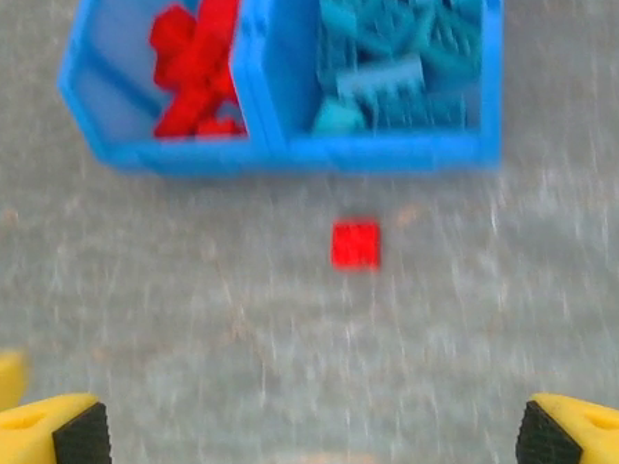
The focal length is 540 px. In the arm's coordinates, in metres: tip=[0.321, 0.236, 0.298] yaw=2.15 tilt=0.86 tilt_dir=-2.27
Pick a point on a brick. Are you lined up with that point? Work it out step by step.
Brick: pixel (355, 242)
Spot straight below the gripper: (455, 417)
Error right in the picture ≈ -0.055 m
Error up in the picture ≈ 0.117 m
Picture right, in the arm's axes = (cos(yaw), sin(yaw)) = (cos(2.15), sin(2.15)) = (-0.547, 0.837)
Picture up, in the arm's axes = (-sin(yaw), cos(yaw)) = (-0.837, -0.547)
Move = error right × picture right + error up × picture up = -0.055 × (-0.547, 0.837) + 0.117 × (-0.837, -0.547) = (-0.068, -0.110) m
Goal = tip + move = (0.321, 0.236) + (-0.068, -0.110) = (0.253, 0.126) m
Length of the move = √((-0.068)² + (-0.110)²) = 0.129 m
Lined up (within 0.02 m)? 0.129 ≥ 0.02, so no
